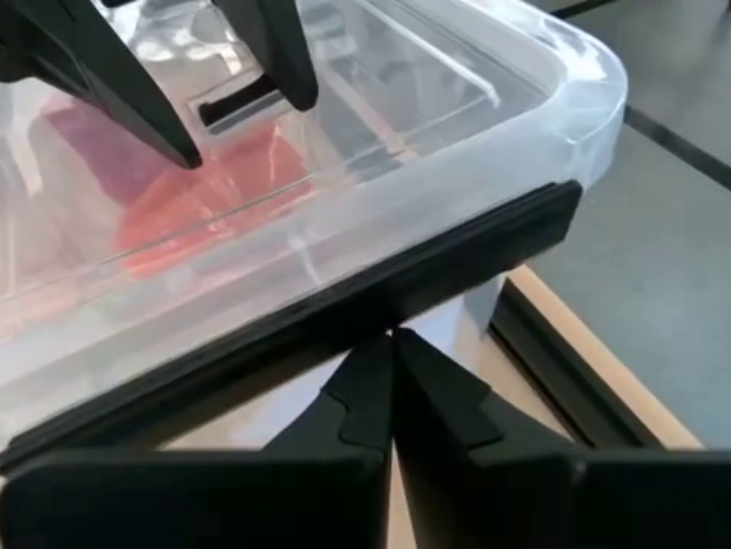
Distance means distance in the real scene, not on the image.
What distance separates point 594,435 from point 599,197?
4.241ft

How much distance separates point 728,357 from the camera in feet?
3.401

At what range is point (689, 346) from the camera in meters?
1.060

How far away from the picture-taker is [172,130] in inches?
5.67

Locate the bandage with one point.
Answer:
(86, 145)

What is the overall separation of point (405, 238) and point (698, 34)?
7.630ft

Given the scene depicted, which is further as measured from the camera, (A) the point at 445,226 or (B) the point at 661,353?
(B) the point at 661,353

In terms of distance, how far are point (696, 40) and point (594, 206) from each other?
102.7 cm

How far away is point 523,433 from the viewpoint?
0.210ft

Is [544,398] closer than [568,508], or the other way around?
[568,508]

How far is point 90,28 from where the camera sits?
13.2 cm

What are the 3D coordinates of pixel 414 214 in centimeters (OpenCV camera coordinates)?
(1.0, -1.2, 10.2)

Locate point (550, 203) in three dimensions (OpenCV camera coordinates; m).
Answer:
(0.039, -0.015, 0.108)

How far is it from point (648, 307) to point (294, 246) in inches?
48.03

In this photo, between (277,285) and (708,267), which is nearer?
(277,285)

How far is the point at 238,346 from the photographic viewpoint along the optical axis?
0.091m

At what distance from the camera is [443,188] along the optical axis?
0.103 meters

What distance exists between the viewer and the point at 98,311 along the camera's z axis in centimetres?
8.8

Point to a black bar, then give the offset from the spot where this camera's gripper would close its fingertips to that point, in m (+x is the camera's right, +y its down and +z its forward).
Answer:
[314, 322], offset (-0.015, -0.009, -0.014)
